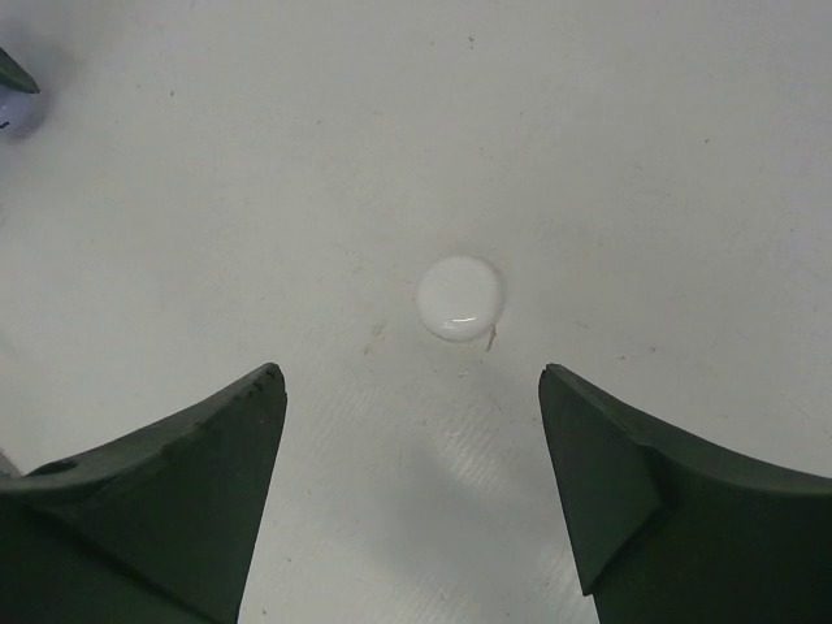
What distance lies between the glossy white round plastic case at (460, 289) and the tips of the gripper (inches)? 5.8 inches
